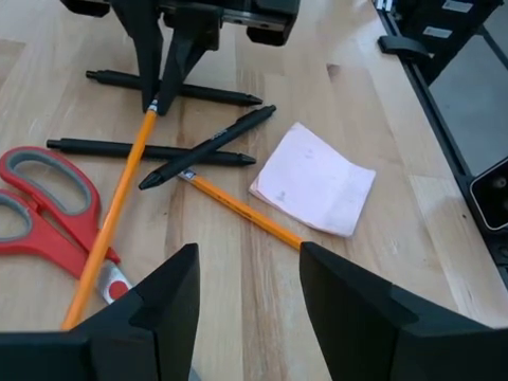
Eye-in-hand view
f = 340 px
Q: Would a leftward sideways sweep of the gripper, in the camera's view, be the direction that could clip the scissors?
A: yes
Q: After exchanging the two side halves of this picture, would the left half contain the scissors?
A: no
